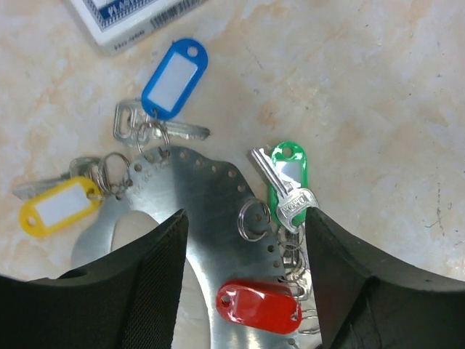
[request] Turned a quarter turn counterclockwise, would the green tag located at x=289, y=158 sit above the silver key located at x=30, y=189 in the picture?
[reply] yes
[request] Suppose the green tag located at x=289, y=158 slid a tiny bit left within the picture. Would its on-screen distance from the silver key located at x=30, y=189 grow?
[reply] no
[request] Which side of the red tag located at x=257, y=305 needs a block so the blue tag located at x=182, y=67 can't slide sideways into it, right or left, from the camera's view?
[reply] left
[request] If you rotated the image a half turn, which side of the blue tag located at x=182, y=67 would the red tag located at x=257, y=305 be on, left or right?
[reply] left
